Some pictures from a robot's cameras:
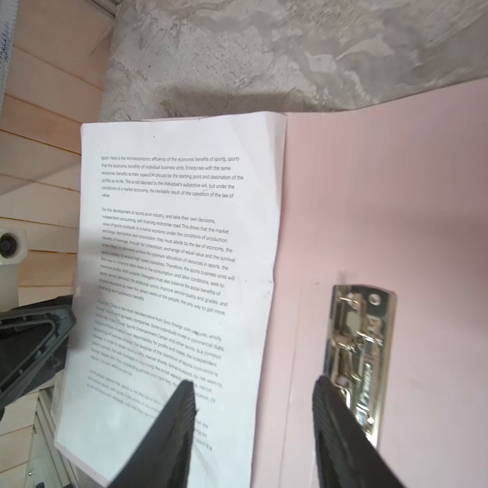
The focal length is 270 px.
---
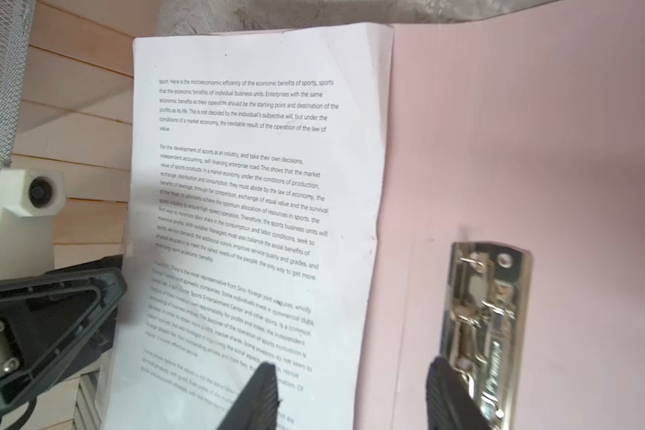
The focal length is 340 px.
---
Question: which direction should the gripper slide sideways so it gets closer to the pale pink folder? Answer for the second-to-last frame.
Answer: right

